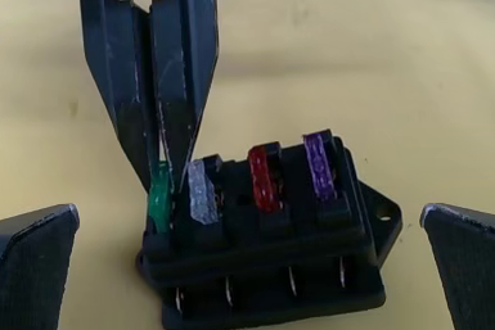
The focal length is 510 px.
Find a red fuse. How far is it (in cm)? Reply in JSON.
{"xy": [268, 200], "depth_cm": 13.5}
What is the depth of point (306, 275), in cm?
14.0
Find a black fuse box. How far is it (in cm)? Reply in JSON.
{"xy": [252, 269], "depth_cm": 13.4}
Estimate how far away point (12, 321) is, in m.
0.072
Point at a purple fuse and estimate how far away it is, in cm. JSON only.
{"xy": [313, 143], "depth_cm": 14.3}
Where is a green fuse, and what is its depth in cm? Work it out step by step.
Location: (158, 194)
Edge pixels: (159, 163), (159, 231)
Span in the image = 231 - 163 = 68 px
True span ~ 1.9 cm
Depth = focal length * true span / span in the image = 510 * 1.9 / 68 = 14.2 cm
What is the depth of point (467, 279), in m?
0.088
